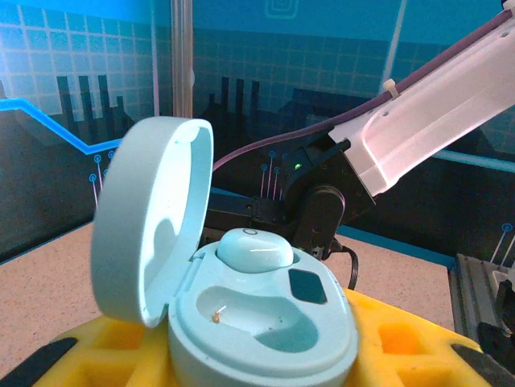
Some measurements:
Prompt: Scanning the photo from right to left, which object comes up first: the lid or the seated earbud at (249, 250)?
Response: the seated earbud

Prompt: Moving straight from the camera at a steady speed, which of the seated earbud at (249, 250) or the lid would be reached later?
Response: the seated earbud

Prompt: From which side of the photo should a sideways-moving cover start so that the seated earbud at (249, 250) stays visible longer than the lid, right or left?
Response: left

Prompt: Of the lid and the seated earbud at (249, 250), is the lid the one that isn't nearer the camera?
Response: no

